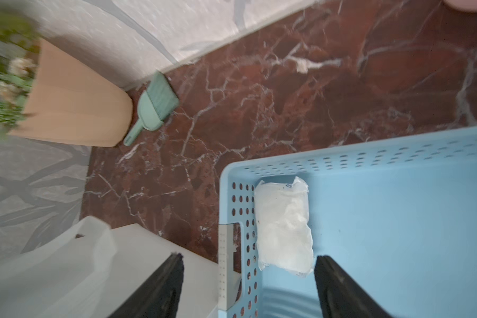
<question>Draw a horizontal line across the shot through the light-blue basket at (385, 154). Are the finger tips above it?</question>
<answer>No.</answer>
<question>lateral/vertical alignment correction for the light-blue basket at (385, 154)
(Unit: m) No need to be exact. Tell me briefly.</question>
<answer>0.13 m right and 0.02 m up, roughly.</answer>
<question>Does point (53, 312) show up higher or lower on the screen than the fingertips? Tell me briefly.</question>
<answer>In the picture, point (53, 312) appears lower than the fingertips.</answer>
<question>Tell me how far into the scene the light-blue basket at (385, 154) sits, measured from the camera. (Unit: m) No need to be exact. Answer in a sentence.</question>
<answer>The depth is 0.17 m.</answer>
